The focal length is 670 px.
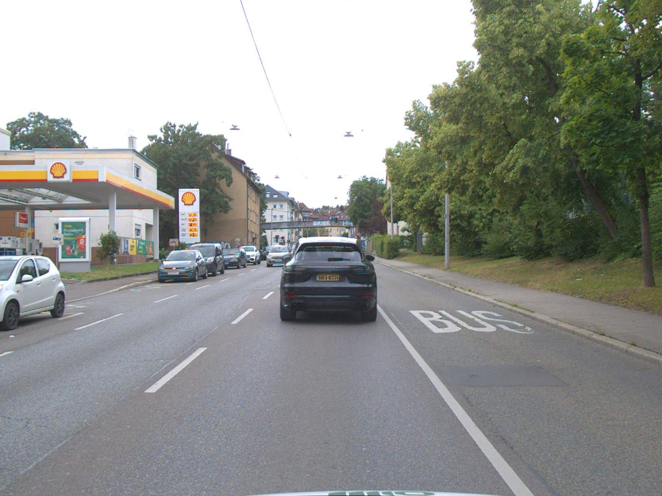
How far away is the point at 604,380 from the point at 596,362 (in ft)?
4.52

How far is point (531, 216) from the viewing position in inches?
1050

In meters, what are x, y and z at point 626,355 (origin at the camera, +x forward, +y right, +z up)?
(9.26, 4.13, -1.44)

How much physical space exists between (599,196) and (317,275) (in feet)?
46.1

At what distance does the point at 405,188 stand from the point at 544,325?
104 feet

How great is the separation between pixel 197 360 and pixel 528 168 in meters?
15.7

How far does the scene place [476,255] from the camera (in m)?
42.7

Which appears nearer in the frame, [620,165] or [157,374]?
[157,374]

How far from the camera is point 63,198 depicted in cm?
5002

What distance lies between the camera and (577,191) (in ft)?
76.7

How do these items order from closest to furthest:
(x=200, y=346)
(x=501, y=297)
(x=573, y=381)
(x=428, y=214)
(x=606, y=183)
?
(x=573, y=381), (x=200, y=346), (x=501, y=297), (x=606, y=183), (x=428, y=214)

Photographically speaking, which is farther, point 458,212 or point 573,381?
point 458,212

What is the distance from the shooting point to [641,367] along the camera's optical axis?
8.43 m

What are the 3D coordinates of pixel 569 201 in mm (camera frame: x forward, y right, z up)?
(24830, 8937, 1660)

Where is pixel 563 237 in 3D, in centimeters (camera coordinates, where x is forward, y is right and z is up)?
(2675, 940, 40)

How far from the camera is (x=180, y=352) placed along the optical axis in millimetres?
9774

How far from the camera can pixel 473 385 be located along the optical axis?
24.3ft

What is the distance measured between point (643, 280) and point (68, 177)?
99.3 feet

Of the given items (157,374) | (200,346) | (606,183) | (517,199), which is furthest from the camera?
(517,199)

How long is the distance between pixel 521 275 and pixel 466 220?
49.3 ft

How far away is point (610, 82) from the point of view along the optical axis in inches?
638

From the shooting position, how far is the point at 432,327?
12.7 m

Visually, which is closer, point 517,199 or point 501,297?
point 501,297
